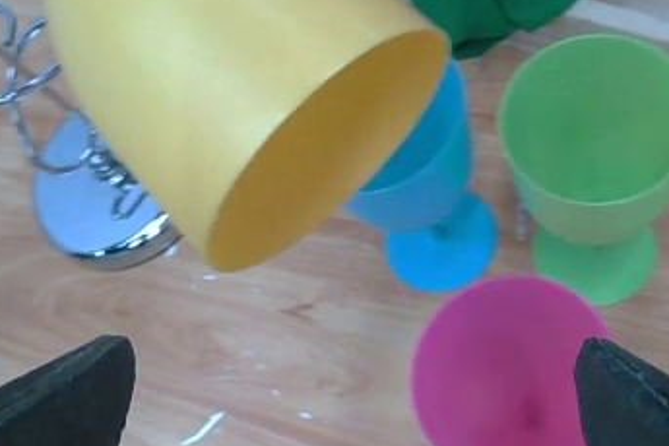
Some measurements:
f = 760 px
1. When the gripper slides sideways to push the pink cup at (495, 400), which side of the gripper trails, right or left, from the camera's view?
left
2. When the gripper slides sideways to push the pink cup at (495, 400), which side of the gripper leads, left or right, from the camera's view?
right
